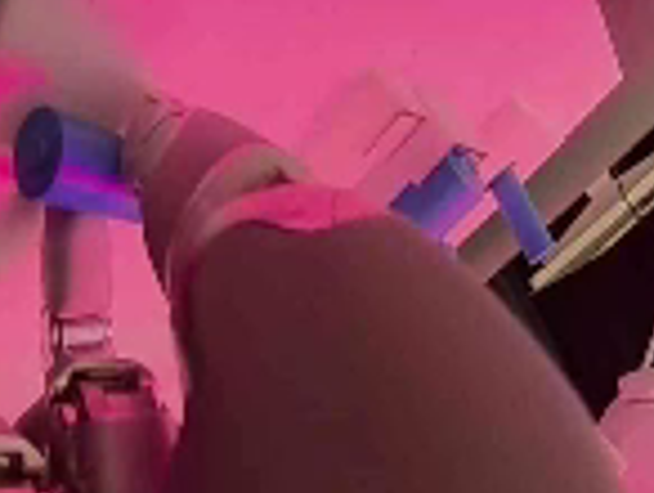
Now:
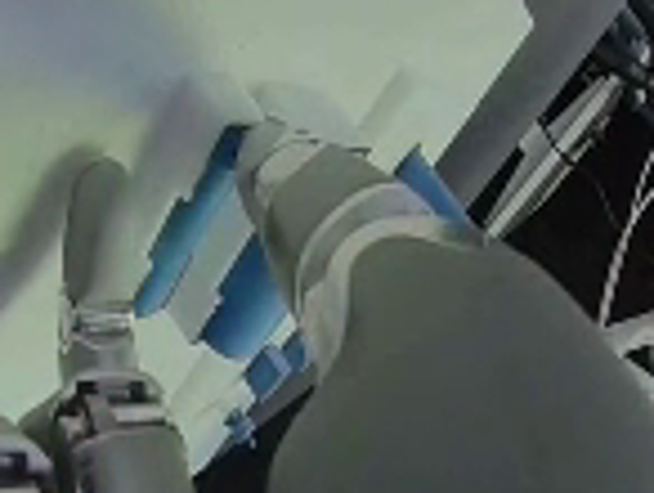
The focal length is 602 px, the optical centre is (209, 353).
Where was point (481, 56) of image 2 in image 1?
[571, 97]
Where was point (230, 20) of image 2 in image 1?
[406, 29]
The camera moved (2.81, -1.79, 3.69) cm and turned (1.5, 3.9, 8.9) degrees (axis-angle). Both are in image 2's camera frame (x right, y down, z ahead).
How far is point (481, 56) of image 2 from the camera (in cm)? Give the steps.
Same point in image 1: (571, 97)
Lens distortion: too large to triangulate
Estimated depth: about 26.9 cm
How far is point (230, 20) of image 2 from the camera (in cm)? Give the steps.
Same point in image 1: (406, 29)
Lens distortion: too large to triangulate
Estimated depth: about 12.1 cm
